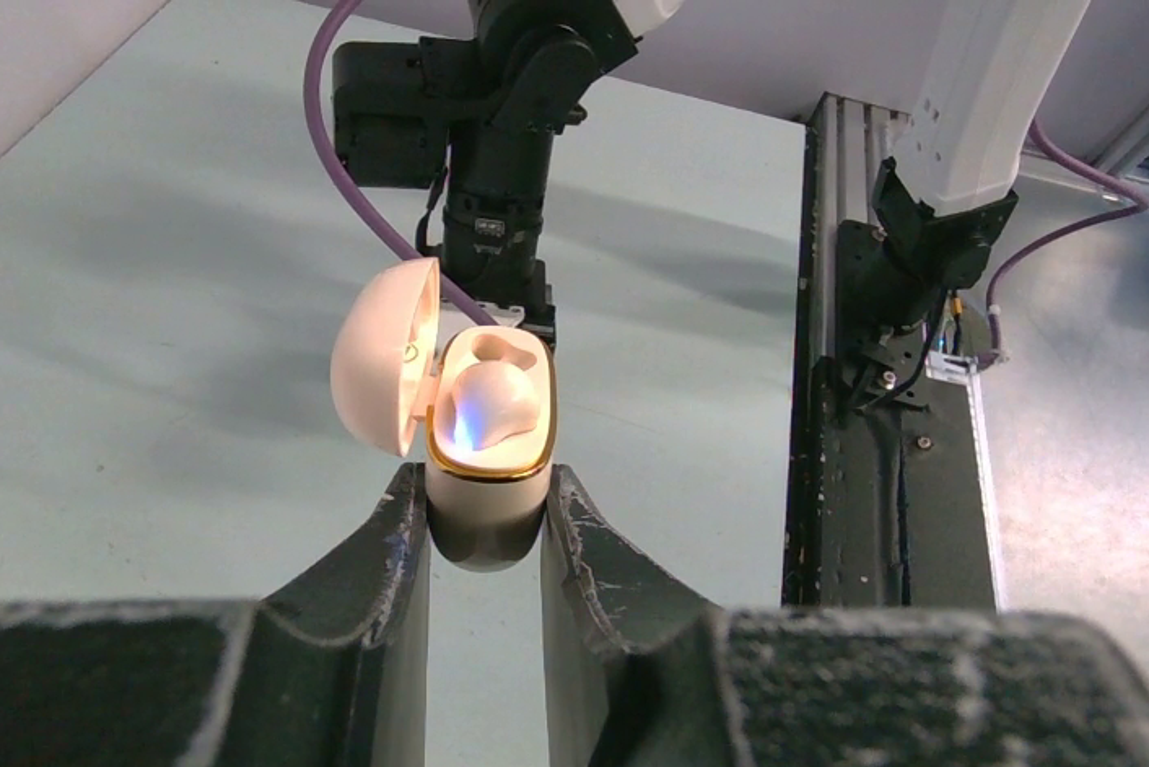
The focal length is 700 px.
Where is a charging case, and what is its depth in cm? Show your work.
Pixel: (389, 373)
Endpoints: (368, 284), (539, 510)
Apparent size = √((539 − 368)² + (510 − 284)²) = 283 px
Physical size ≈ 4.9 cm
Depth = focal length × physical size ÷ apparent size = 700 × 4.9 ÷ 283 = 12.1 cm
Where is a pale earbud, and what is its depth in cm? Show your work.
Pixel: (495, 399)
Endpoints: (456, 416), (533, 385)
Apparent size = √((533 − 456)² + (416 − 385)²) = 83 px
Physical size ≈ 1.4 cm
Depth = focal length × physical size ÷ apparent size = 700 × 1.4 ÷ 83 = 11.8 cm
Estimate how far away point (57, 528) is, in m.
0.44
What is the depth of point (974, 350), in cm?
58.5
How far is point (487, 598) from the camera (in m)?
0.44
